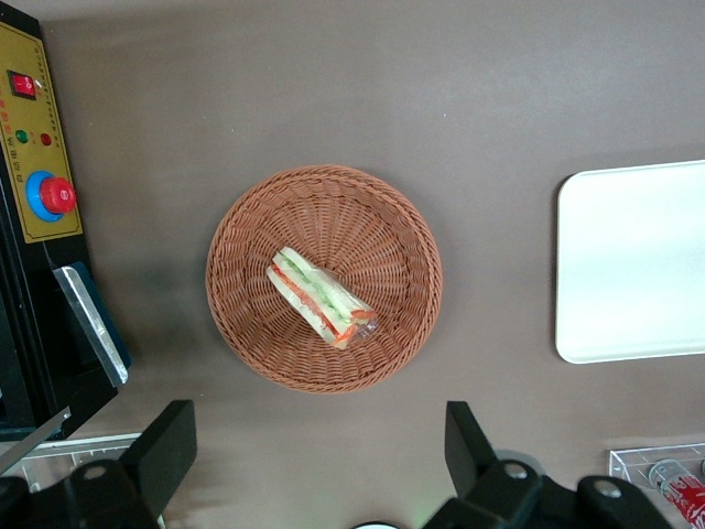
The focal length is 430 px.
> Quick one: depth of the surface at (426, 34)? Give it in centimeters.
51.2 cm.
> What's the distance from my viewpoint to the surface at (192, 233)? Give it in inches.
22.6 in.
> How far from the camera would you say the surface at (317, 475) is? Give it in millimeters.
662 mm.
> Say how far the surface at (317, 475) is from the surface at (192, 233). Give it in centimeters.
41.2 cm.
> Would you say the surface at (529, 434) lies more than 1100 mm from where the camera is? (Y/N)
N.
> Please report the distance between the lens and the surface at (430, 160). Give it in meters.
0.545 m.
